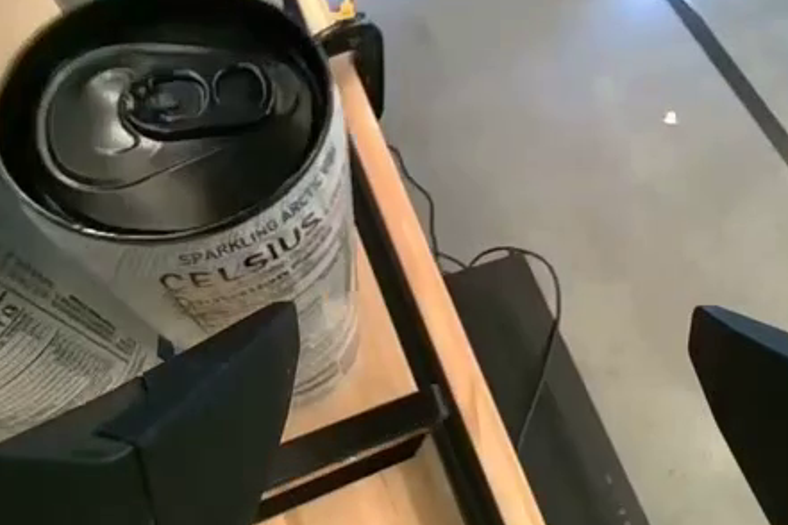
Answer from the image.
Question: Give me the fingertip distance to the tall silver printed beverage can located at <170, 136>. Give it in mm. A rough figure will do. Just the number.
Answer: 67

